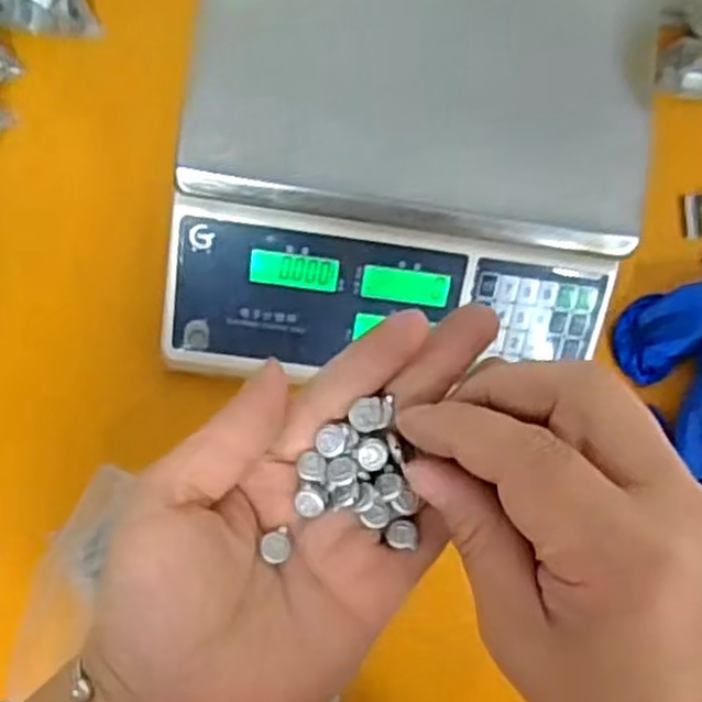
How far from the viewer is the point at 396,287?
0.552 meters

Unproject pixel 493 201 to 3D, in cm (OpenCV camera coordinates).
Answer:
(8.6, -8.7, 54.1)

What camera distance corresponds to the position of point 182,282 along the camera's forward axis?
1.770ft

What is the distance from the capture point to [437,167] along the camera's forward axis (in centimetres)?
53.9

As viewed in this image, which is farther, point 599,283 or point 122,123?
point 122,123

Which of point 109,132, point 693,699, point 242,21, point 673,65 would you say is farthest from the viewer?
point 673,65

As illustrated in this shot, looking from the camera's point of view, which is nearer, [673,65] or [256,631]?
[256,631]

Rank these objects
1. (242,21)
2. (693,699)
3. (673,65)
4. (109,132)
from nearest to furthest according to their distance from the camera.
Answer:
(693,699) < (242,21) < (109,132) < (673,65)

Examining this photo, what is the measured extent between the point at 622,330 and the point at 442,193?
0.191 m

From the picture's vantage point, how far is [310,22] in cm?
54.4

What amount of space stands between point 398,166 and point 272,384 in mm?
323

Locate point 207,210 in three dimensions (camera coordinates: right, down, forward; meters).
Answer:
(-0.090, -0.082, 0.525)

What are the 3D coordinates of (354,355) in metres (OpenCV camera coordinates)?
(0.001, 0.003, 0.244)

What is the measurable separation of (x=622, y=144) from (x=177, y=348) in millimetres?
302

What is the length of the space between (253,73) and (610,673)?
0.426 meters

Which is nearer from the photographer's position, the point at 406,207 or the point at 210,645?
the point at 210,645

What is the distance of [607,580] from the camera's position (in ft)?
0.616

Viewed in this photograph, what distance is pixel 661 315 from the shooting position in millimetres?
637

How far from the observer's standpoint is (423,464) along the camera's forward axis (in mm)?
235

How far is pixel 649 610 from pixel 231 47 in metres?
0.435

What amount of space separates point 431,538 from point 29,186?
0.469 metres

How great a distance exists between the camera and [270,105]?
20.63 inches

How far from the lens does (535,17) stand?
1.863 feet
